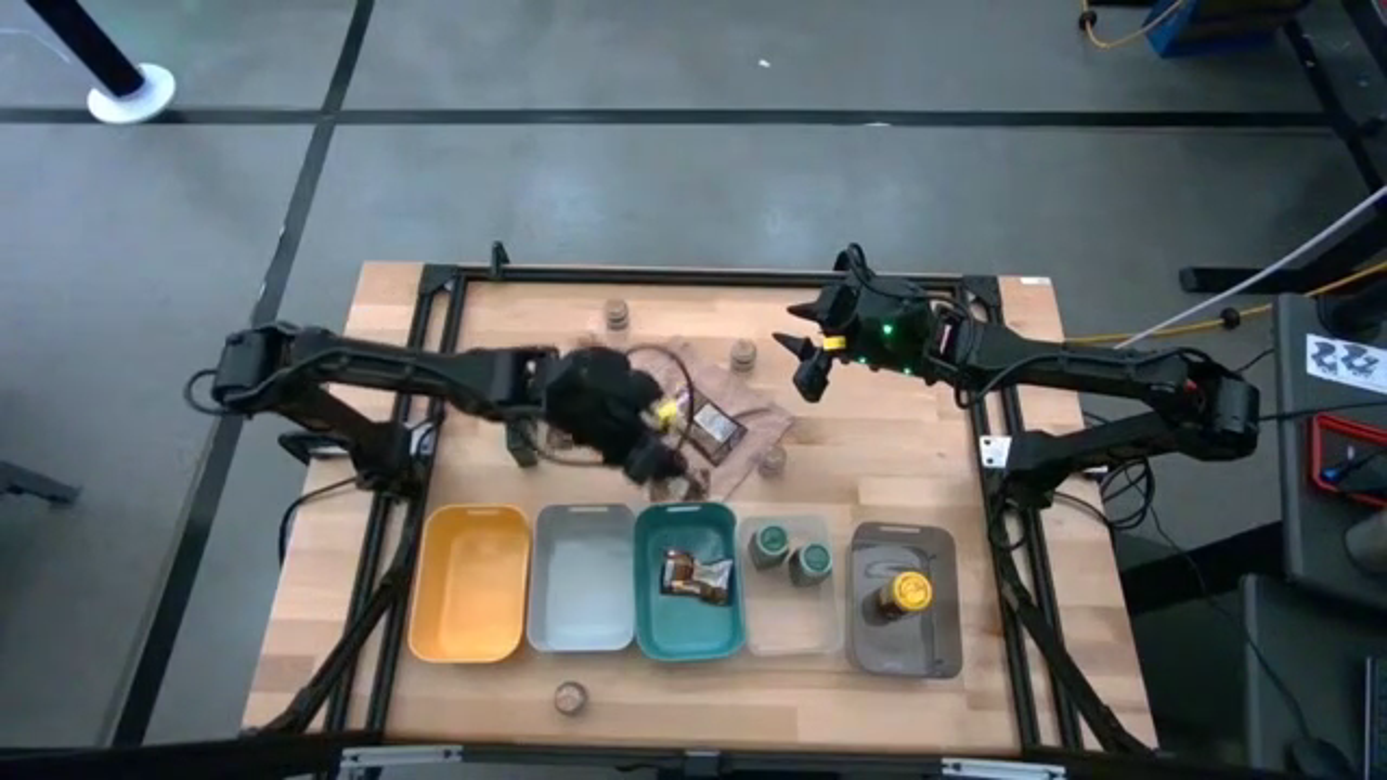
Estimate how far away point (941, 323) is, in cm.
76.9
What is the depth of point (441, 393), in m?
0.72
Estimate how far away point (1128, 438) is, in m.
0.78
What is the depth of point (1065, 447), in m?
0.87
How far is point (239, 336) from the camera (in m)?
0.70
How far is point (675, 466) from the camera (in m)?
0.85
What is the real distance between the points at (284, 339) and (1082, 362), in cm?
83.1
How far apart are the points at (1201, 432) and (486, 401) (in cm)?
71.4
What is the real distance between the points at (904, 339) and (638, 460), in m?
0.32
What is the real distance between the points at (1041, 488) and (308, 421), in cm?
91.9
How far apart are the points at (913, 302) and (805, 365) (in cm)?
15.9
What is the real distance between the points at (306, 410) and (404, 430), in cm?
17.5
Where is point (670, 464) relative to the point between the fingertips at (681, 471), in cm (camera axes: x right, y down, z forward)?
-1.3, -1.0, -2.0
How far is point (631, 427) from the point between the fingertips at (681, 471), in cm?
10.3
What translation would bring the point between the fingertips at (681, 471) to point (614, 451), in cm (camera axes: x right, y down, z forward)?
-7.7, -3.0, -6.4
